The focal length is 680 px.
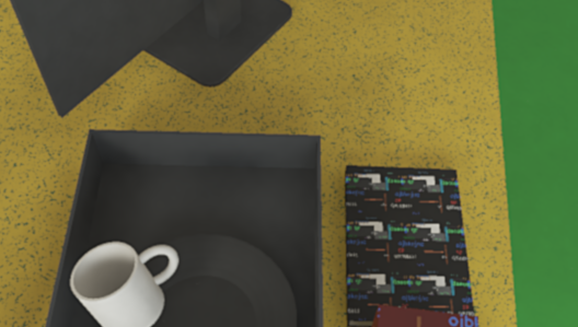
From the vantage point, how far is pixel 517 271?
1851 mm

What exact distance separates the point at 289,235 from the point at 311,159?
0.11 m

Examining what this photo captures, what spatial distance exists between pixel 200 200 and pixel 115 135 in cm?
14.0

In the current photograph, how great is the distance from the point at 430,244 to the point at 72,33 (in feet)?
1.69

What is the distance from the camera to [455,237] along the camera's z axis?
870mm

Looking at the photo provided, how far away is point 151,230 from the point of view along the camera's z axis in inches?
35.02

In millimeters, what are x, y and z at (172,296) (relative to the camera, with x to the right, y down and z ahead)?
(-142, 163, 833)

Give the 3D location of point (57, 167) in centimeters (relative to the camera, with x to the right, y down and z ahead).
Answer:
(-31.7, 0.6, 94.5)

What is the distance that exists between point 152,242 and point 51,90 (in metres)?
0.23

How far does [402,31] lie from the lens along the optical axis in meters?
1.11

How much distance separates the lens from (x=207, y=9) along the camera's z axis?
3.392 ft

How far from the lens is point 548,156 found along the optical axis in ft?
6.81

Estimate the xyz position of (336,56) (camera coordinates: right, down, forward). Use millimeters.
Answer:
(76, -170, 1075)

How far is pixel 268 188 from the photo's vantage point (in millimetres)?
929

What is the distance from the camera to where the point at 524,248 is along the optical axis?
1.89 metres

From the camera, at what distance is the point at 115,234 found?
34.85 inches
